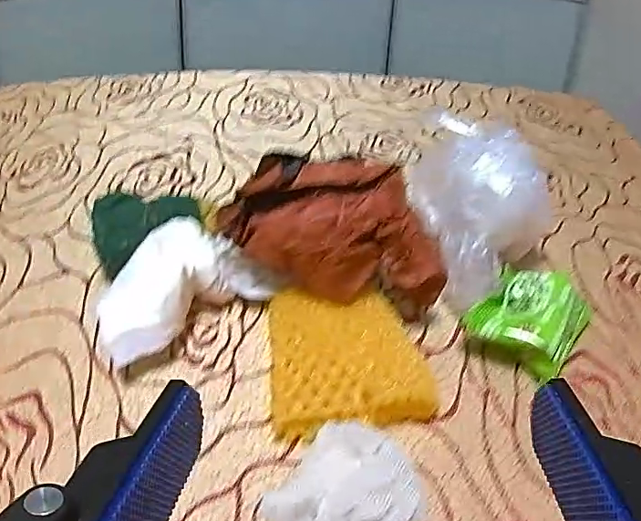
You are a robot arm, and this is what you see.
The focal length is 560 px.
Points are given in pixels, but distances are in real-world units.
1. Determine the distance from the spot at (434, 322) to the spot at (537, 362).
They're about 56 millimetres apart.
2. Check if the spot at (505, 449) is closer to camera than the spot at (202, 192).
Yes.
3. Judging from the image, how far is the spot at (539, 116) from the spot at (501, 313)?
It's about 318 millimetres.
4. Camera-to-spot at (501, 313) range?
249 millimetres from the camera.
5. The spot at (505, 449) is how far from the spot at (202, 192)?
244 millimetres or so.
